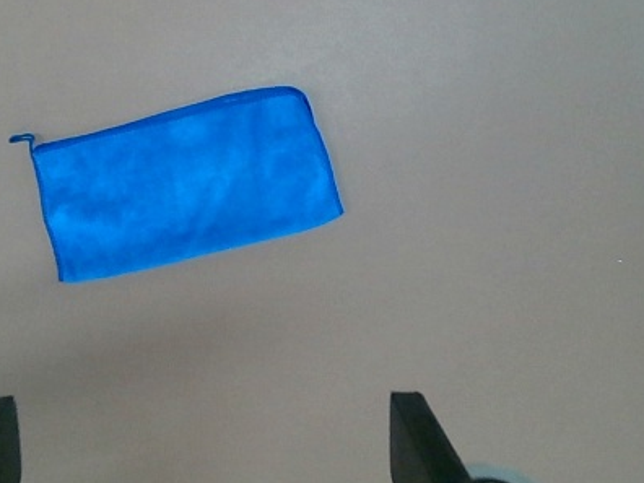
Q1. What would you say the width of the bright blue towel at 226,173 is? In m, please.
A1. 0.149

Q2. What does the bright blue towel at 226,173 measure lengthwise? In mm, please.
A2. 296

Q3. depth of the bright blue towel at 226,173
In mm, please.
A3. 643

